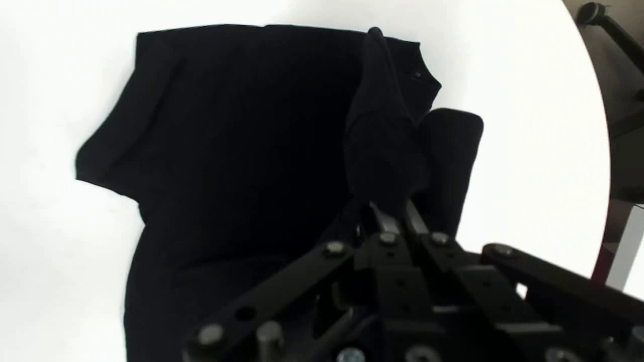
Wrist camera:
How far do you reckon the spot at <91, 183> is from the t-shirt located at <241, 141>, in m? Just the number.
0.167

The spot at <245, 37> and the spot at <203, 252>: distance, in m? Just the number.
0.242

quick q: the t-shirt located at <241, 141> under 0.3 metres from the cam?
No

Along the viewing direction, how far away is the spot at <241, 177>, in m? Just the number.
0.410

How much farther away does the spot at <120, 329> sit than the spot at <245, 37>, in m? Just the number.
0.081

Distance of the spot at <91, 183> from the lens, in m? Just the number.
0.396

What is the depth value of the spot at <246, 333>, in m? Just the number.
0.087

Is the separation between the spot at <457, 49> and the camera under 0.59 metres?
Yes

